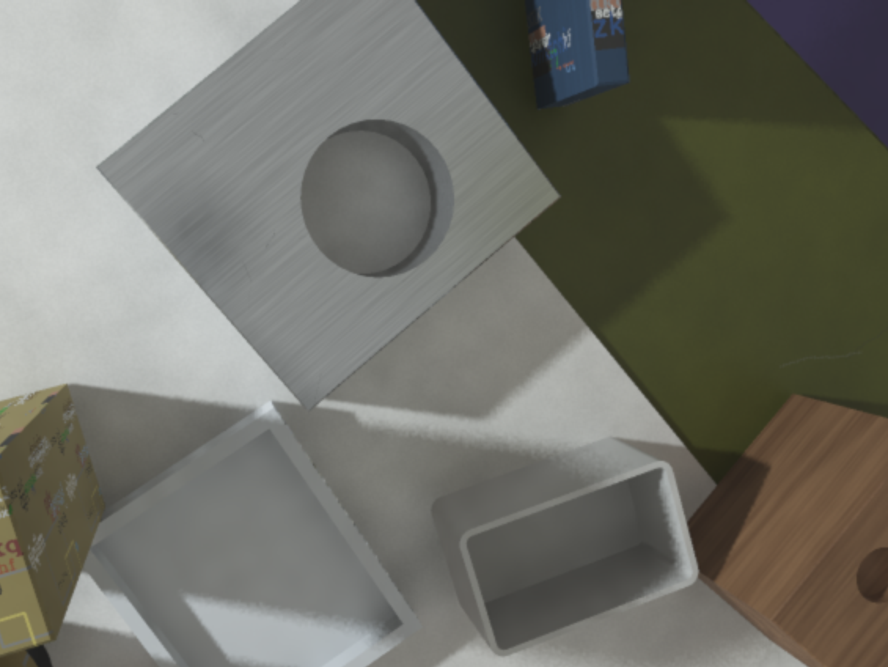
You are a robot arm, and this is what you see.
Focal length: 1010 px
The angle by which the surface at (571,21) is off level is 90 degrees.
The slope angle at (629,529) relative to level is 1 degree.
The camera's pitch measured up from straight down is 14 degrees.
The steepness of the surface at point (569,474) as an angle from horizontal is 90 degrees.
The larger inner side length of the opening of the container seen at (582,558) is 0.065 metres.
